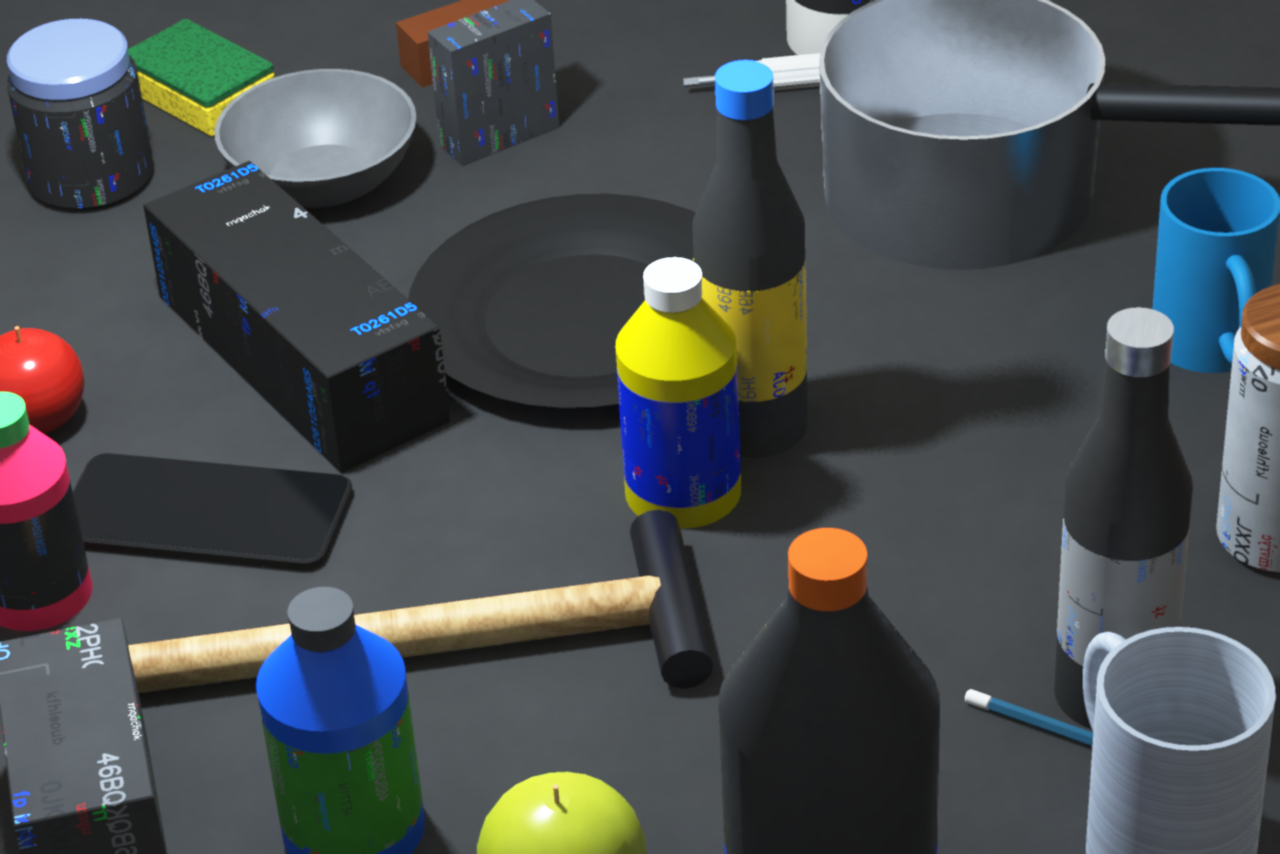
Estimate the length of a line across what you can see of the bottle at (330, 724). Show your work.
Actual size ≈ 6.8 cm
Opposite edges: (264, 734), (410, 714)
Apparent size = √((410 − 264)² + (734 − 714)²) = 147 px
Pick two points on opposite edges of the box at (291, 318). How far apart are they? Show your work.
Actual size ≈ 9.9 cm
Opposite edges: (238, 373), (354, 253)
Apparent size = √((354 − 238)² + (373 − 253)²) = 167 px
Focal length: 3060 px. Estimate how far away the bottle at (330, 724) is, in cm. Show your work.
Distance = focal length × actual size ÷ apparent size = 3060 × 6.8 ÷ 147 = 141.6 cm
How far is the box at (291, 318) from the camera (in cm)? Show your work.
Distance = focal length × actual size ÷ apparent size = 3060 × 9.9 ÷ 167 = 181.4 cm
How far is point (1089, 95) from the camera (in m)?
1.79
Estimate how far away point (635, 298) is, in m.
1.81
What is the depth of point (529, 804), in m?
1.40
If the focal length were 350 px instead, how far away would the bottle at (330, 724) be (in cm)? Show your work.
Distance = focal length × actual size ÷ apparent size = 350 × 6.8 ÷ 147 = 16.2 cm
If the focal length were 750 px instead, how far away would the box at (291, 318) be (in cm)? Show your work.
Distance = focal length × actual size ÷ apparent size = 750 × 9.9 ÷ 167 = 44.5 cm
